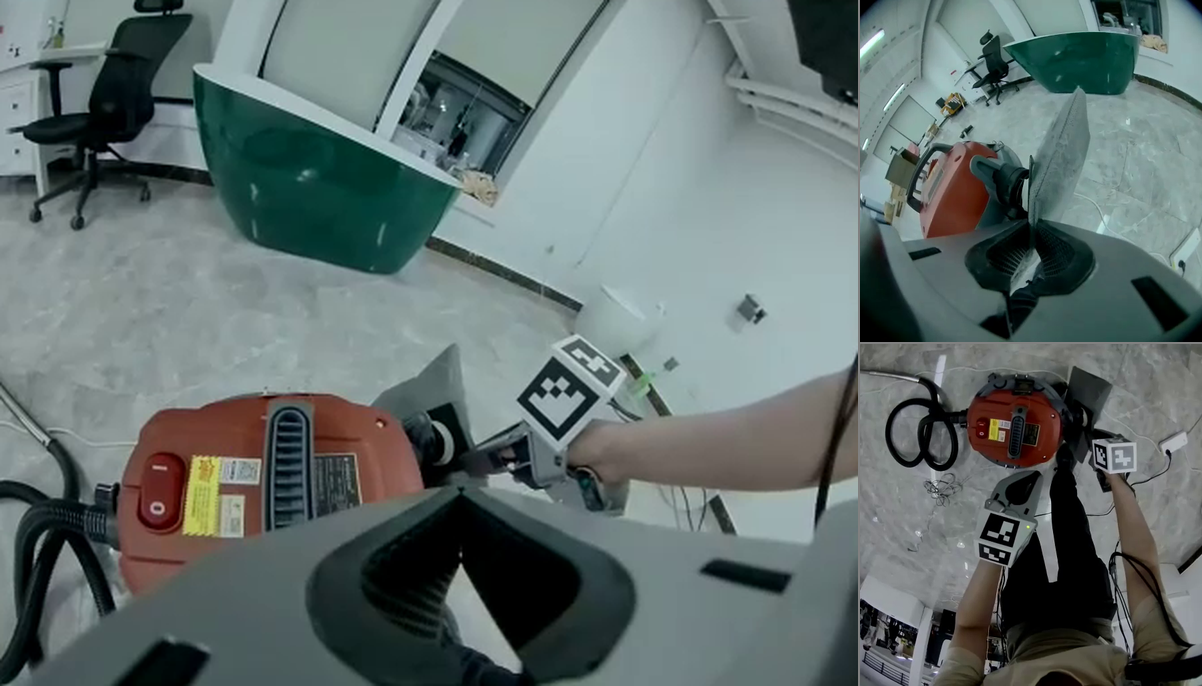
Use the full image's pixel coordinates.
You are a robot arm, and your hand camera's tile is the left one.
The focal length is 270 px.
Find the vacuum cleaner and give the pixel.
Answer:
(270,476)

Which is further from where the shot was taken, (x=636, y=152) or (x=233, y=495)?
(x=636, y=152)

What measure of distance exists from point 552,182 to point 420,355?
153.6 cm

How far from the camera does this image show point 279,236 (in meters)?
1.039

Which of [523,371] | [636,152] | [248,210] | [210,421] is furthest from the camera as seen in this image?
[636,152]

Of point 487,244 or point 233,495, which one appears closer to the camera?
point 233,495

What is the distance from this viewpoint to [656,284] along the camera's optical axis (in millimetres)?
1796

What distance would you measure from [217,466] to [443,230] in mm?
1829

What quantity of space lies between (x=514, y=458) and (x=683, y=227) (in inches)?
104.30

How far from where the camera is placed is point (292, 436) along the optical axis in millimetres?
177

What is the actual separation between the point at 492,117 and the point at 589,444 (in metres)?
2.040

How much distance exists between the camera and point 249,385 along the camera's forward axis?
0.651m

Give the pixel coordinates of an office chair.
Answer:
[101, 125]

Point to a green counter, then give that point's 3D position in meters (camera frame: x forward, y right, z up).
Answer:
[322,188], at (0.911, -0.402, 0.569)

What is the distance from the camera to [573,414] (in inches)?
7.60

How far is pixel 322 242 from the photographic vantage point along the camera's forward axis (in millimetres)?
1096

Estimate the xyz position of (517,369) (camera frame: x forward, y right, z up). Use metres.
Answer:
(1.218, 0.409, -0.124)

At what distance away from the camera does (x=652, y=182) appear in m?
1.529

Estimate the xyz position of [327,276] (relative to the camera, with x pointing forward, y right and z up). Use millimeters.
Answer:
(1121, -436, 284)

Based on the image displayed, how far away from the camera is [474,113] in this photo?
4.763 ft
